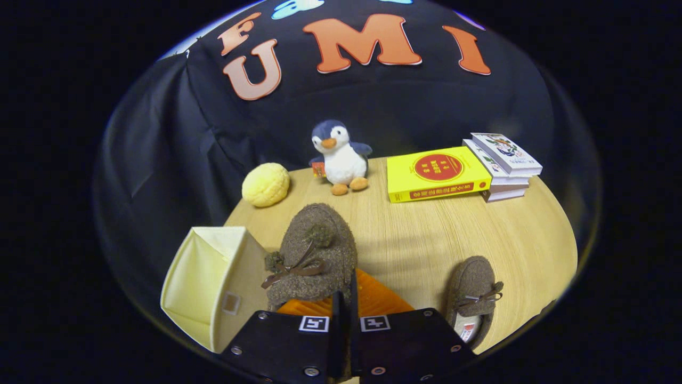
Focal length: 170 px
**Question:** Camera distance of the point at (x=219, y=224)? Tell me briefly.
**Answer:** In camera coordinates, the point at (x=219, y=224) has a depth of 31.1 inches.

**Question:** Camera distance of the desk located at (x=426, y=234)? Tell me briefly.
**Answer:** In camera coordinates, the desk located at (x=426, y=234) has a depth of 13.0 inches.

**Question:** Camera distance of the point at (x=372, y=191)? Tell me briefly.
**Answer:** In camera coordinates, the point at (x=372, y=191) has a depth of 18.6 inches.

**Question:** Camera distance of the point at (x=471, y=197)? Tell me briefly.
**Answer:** In camera coordinates, the point at (x=471, y=197) has a depth of 14.5 inches.

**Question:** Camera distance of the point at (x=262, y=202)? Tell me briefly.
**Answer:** In camera coordinates, the point at (x=262, y=202) has a depth of 20.0 inches.

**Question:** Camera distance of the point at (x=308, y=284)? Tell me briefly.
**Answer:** In camera coordinates, the point at (x=308, y=284) has a depth of 4.1 inches.

